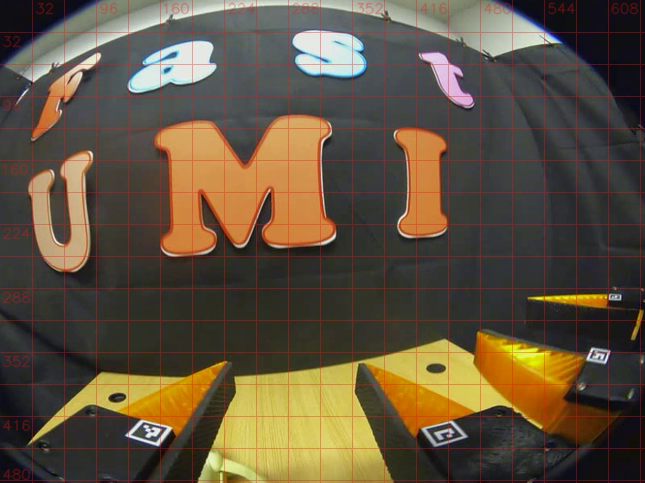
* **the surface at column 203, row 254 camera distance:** 0.503 metres
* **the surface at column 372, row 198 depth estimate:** 0.571 metres
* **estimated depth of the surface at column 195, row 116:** 0.445 metres
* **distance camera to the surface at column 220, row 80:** 0.445 metres
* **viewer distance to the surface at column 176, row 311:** 0.510 metres
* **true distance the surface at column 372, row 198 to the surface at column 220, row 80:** 0.478 metres
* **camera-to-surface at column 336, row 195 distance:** 0.554 metres
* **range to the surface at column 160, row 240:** 0.477 metres
